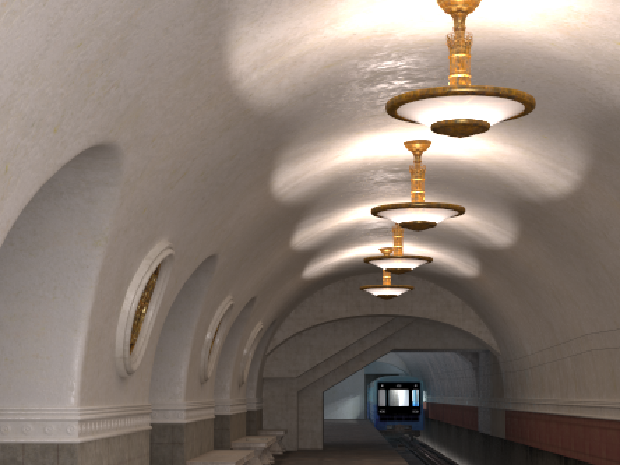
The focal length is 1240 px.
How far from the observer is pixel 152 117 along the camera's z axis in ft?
26.1

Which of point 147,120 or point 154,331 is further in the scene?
point 154,331

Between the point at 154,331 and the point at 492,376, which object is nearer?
the point at 154,331

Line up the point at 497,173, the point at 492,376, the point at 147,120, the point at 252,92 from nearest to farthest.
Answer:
the point at 147,120
the point at 252,92
the point at 497,173
the point at 492,376

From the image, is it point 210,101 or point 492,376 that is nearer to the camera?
point 210,101

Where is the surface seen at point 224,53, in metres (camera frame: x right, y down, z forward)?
(-0.55, -1.13, 7.97)

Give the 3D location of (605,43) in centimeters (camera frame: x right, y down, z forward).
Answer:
(211, -134, 895)

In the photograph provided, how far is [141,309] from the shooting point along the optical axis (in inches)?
419

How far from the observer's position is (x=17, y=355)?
895cm

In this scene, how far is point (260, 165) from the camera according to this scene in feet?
38.4

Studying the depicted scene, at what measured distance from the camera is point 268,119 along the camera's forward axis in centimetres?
1030

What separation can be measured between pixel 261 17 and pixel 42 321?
2826 millimetres

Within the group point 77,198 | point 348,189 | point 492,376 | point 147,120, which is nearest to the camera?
point 147,120

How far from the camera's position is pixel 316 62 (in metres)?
9.34

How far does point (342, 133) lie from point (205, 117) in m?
3.42

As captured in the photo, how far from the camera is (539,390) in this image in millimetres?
22936

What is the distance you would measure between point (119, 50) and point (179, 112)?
1797 millimetres

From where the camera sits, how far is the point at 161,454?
1477cm

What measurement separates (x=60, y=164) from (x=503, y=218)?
35.1ft

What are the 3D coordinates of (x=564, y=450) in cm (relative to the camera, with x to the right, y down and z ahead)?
(423, 362, 2039)

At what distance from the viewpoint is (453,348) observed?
2976cm

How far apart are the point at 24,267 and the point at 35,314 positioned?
37 cm

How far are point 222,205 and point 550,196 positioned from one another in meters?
4.22
